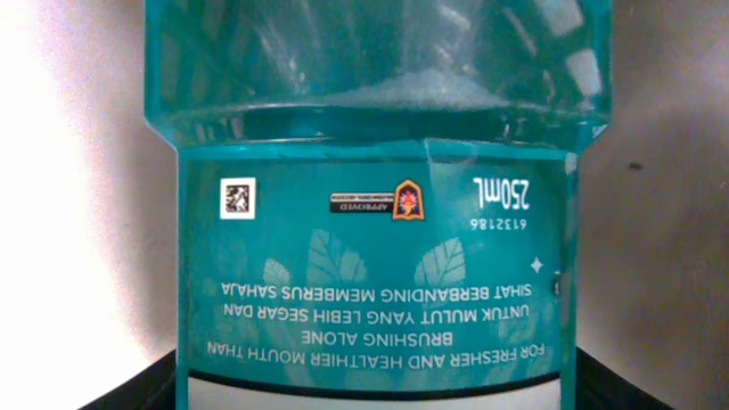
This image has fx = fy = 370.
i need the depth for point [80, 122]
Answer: about 4.4in
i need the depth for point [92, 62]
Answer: about 4.4in
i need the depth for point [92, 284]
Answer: about 4.7in
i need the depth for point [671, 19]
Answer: about 4.7in
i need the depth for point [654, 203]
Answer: about 5.1in
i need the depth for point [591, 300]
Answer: about 5.2in
